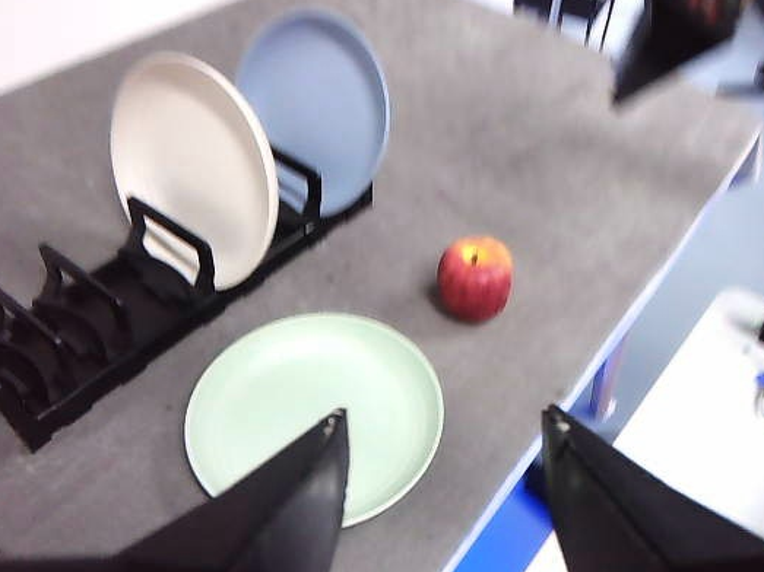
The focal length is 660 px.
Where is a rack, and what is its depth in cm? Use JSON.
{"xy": [47, 359], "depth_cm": 53.6}
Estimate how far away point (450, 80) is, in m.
0.925
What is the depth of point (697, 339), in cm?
65.2
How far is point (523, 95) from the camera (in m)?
0.915
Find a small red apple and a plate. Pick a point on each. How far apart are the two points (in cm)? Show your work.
Small red apple: pixel (475, 266), depth ≈ 59.8 cm
Plate: pixel (297, 368), depth ≈ 57.2 cm
Gap across the image ≈ 17.9 cm
Depth gap = 59.8 - 57.2 = 2.6 cm
Distance = √(gap across the image² + depth gap²) = √(17.9² + 2.6²) = 18.1 cm
